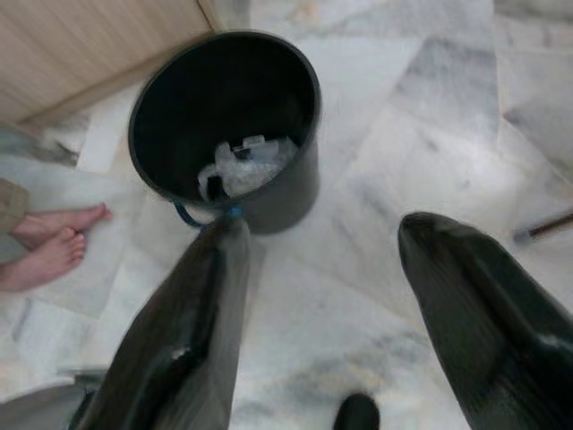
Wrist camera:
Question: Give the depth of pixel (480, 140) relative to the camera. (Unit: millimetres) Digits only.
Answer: 744

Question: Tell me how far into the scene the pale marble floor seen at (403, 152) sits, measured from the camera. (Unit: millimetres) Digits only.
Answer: 764

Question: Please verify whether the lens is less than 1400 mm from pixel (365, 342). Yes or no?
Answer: yes

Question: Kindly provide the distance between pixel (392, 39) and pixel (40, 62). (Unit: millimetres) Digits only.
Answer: 788

